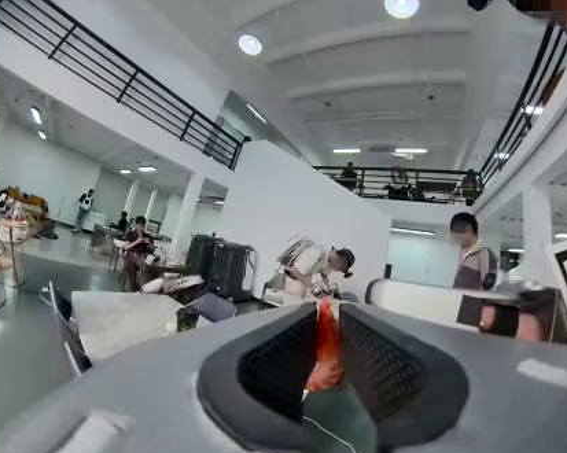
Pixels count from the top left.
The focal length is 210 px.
- What distance is the spot at pixel (x=225, y=153) from the camera at (metres)? Digits only.
= 5.48
- Along the viewing direction, how far away is the spot at pixel (x=256, y=290) (metres)? Digits only.
= 4.16
- When you look at this photo, can you tell me which of the two, the spot at pixel (x=479, y=148) or the spot at pixel (x=416, y=56), is positioned farther away from the camera that took it?
= spot at pixel (x=479, y=148)
- So how far is the spot at pixel (x=225, y=153) from the spot at pixel (x=479, y=148) (metres)? Digits only.
= 7.91
- What margin of depth does the spot at pixel (x=214, y=137) have over the spot at pixel (x=408, y=216) (metres)? Digits only.
= 0.92
